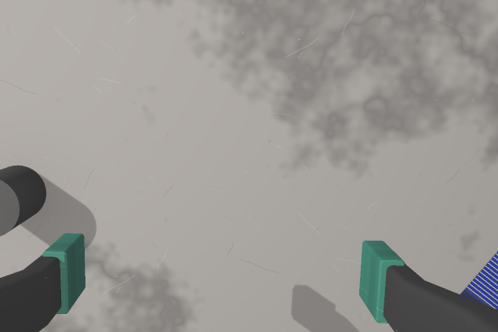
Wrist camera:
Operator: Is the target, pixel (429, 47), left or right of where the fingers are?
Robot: Compared with the jaws, pixel (429, 47) is off to the right.
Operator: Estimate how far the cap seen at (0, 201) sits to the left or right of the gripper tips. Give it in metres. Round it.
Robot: The lateral offset of the cap seen at (0, 201) from the gripper fingertips is 0.11 metres left.
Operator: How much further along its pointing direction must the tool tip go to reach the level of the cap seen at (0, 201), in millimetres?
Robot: Along the gripper's pointing direction, the cap seen at (0, 201) lies ahead of the fingertips by 63 millimetres.
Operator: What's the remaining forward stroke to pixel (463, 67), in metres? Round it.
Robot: The approach-axis offset between the TCP and pixel (463, 67) is 0.10 metres.
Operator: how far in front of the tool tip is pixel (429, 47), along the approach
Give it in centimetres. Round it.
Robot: Moving straight along its axis, the tool tip reaches the level of pixel (429, 47) after 10 centimetres.
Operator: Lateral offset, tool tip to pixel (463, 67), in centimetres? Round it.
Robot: The TCP must translate sideways to align with pixel (463, 67), by 14 centimetres right.
